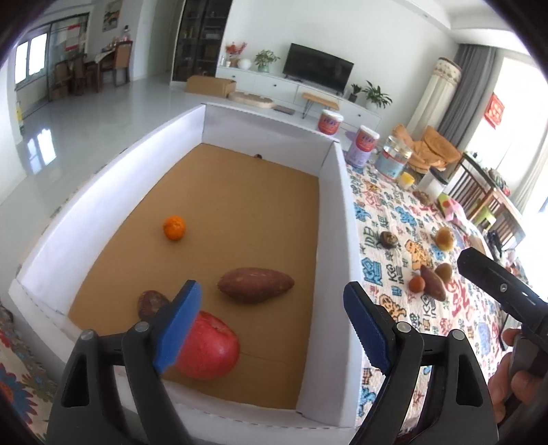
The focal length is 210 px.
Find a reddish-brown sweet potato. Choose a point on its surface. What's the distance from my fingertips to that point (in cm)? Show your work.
Where the fingertips would meet: pixel (270, 281), depth ≈ 13.1 cm
Reddish-brown sweet potato: pixel (246, 284), depth ≈ 23.3 cm
Forward = object depth - fingertip depth = 23.3 - 13.1 = 10.2 cm
Right of the fingertips ≈ -2.8 cm
Down from the fingertips ≈ 3.1 cm
Straight-line distance = √(forward² + right² + down²) = √(10.2² + (-2.8)² + 3.1²) = 11.0 cm
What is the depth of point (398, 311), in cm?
28.1
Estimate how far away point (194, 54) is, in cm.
219.9
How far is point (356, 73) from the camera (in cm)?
211.5
